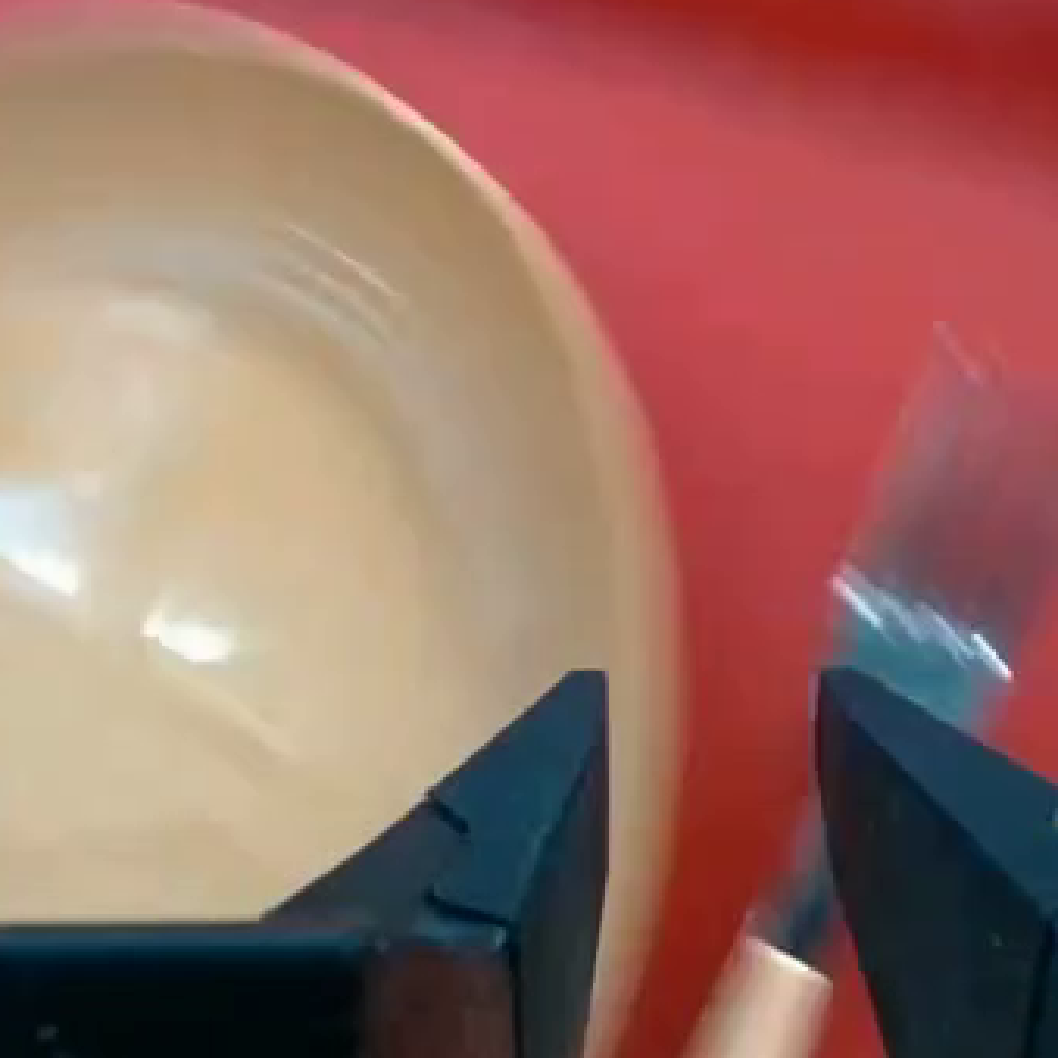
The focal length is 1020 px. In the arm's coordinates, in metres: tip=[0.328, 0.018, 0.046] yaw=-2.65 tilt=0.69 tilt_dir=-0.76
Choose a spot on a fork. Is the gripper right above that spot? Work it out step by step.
Fork: pixel (956, 535)
Spot straight below the gripper: (785, 754)
Gap right in the image ≈ 0.030 m
Gap up in the image ≈ 0.035 m
Image right, in the arm's axes = (cos(yaw), sin(yaw)) = (cos(-2.65), sin(-2.65)) = (-0.882, -0.472)
Image up, in the arm's axes = (-sin(yaw), cos(yaw)) = (0.472, -0.882)
Move = gap right × image right + gap up × image up = 0.030 × (-0.882, -0.472) + 0.035 × (0.472, -0.882) = (-0.010, -0.045) m
Goal = tip + move = (0.328, 0.018) + (-0.010, -0.045) = (0.318, -0.027) m
Distance to move = √((-0.010)² + (-0.045)²) = 0.046 m
Lined up (within 0.02 m)? 0.046 ≥ 0.02, so no
